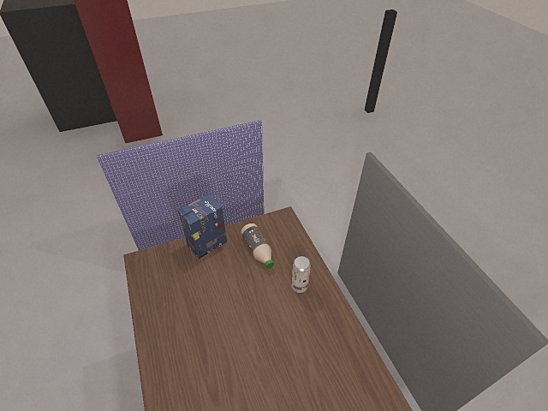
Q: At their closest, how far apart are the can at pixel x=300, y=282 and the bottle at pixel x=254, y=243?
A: Approximately 3.1 in.
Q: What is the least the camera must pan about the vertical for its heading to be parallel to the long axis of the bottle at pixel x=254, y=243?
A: Approximately 27°.
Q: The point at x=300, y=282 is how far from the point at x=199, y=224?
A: Approximately 14.5 in.
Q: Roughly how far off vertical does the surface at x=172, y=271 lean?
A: Approximately 90°.
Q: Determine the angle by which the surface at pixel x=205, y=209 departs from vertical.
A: Approximately 89°.
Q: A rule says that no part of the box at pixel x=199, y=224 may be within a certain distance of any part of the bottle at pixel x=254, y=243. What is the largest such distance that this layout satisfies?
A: Approximately 2.1 in.
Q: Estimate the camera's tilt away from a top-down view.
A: Approximately 44°.
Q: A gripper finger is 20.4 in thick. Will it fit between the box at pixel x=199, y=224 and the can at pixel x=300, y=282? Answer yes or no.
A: No.
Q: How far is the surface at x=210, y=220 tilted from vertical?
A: Approximately 0°.
